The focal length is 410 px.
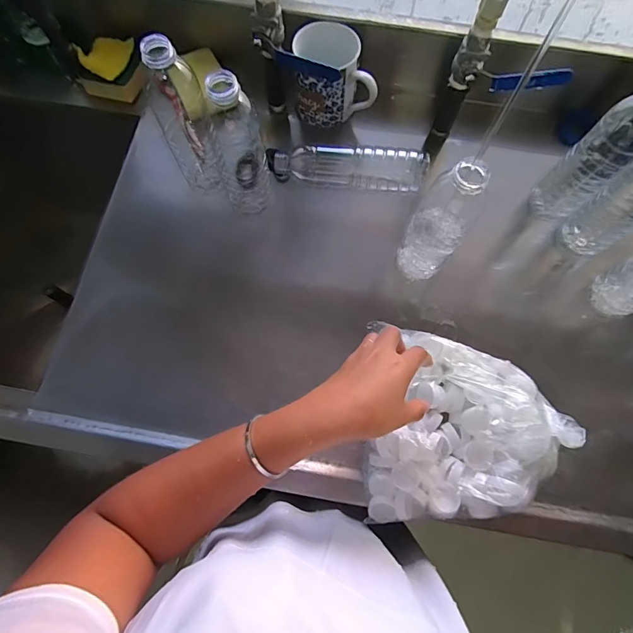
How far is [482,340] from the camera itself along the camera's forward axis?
1.741ft

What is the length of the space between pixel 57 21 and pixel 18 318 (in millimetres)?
661

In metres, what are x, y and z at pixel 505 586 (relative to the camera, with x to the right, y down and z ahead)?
(0.590, 0.842, 1.265)

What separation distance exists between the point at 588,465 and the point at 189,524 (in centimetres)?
45.7

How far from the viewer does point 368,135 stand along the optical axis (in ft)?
2.090

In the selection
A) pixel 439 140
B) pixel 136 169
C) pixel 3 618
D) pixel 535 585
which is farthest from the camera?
pixel 535 585

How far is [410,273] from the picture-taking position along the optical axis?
54.0 cm

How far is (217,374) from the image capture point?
1.780 ft

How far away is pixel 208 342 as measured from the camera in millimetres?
551

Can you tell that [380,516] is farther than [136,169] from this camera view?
No

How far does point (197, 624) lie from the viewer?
0.696 feet

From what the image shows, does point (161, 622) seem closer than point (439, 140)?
Yes

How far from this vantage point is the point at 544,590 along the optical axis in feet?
4.012

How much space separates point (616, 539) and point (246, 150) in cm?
67.3

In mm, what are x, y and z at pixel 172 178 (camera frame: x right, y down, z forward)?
(-199, -191, 560)

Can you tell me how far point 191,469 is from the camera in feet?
1.079

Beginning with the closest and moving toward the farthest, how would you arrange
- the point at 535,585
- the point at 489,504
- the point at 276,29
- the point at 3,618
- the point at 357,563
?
the point at 3,618 → the point at 357,563 → the point at 489,504 → the point at 276,29 → the point at 535,585

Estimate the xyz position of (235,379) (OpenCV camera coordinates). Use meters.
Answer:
(-0.109, 0.085, 0.545)

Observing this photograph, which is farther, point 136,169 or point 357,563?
point 136,169

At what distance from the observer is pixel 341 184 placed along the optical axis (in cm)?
58.3

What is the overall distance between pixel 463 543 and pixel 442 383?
109.4 centimetres

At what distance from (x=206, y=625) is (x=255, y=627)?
0.027m

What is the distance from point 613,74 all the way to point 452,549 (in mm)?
1323
